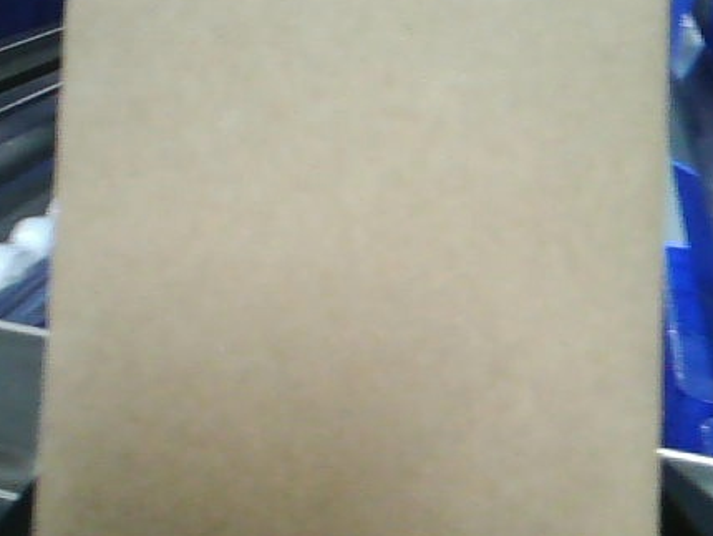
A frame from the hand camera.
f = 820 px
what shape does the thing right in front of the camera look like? it looks roughly rectangular, with straight sides.
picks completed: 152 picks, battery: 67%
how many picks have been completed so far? 152 picks
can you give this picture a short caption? plain cardboard filling the view
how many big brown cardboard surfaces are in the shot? just one
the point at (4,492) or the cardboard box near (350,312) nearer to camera the cardboard box near (350,312)
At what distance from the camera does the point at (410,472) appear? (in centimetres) 7.7cm
